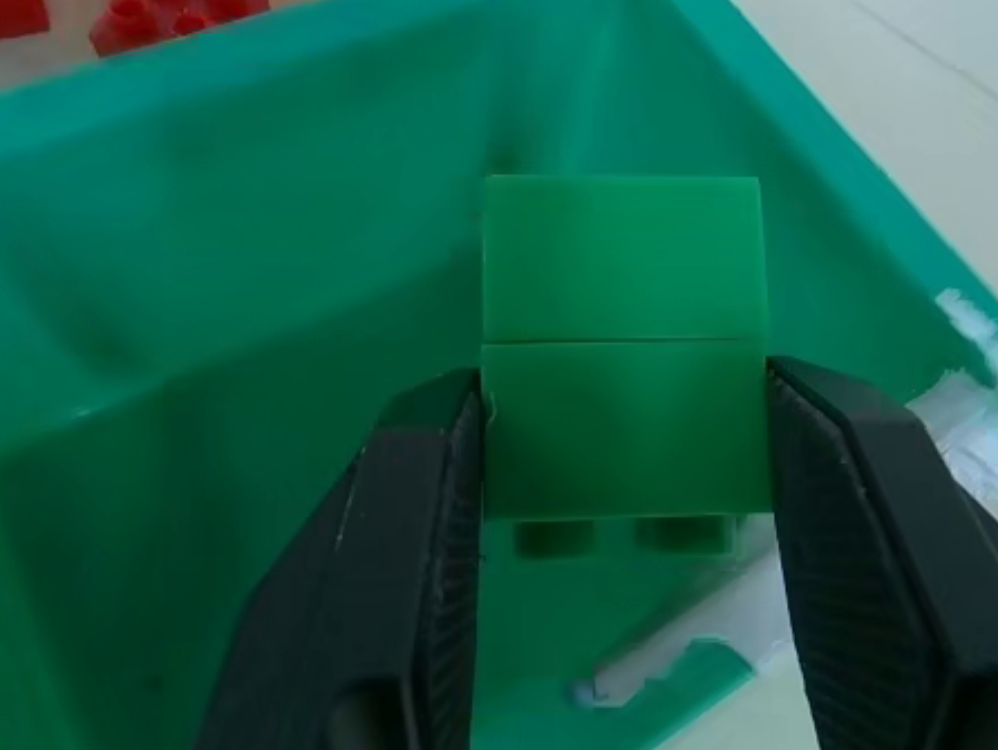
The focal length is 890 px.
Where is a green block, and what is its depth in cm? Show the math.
Position in the image: (625, 370)
Edge pixels: (622, 178), (626, 516)
Size in pixels = sqrt((626 - 622)^2 + (516 - 178)^2) = 338 px
Physical size: about 3.7 cm
Distance from the camera = focal length * physical size / size in pixels = 890 * 3.7 / 338 = 9.7 cm
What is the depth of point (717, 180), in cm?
10.0
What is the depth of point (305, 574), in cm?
6.4
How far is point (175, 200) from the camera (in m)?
0.15
